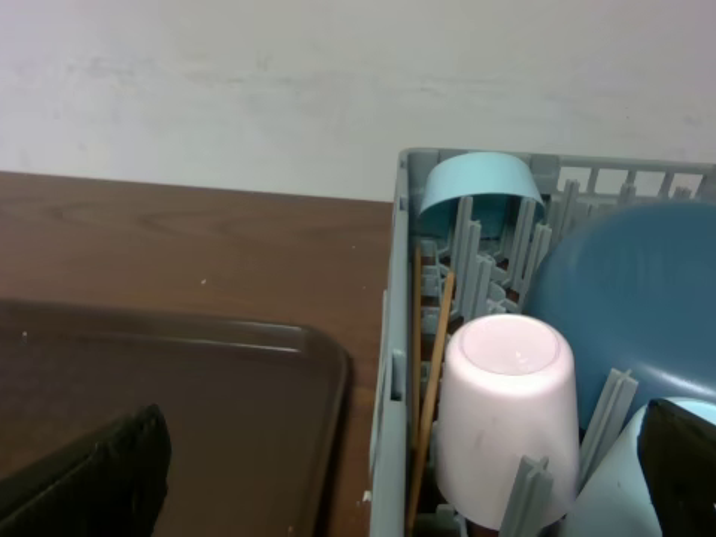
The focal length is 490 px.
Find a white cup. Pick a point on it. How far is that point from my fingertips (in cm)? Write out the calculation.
Where the fingertips would meet: at (391, 444), depth ≈ 9.5 cm
White cup: at (509, 410), depth ≈ 19.8 cm
Forward = object depth − fingertip depth = 19.8 − 9.5 = 10.3 cm
Right of the fingertips ≈ 4.8 cm
Down from the fingertips ≈ 2.4 cm
Straight-line distance = √(forward² + right² + down²) = √(10.3² + 4.8² + 2.4²) = 11.6 cm
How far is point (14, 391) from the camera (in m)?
0.315
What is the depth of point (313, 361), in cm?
35.4
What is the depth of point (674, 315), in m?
0.249
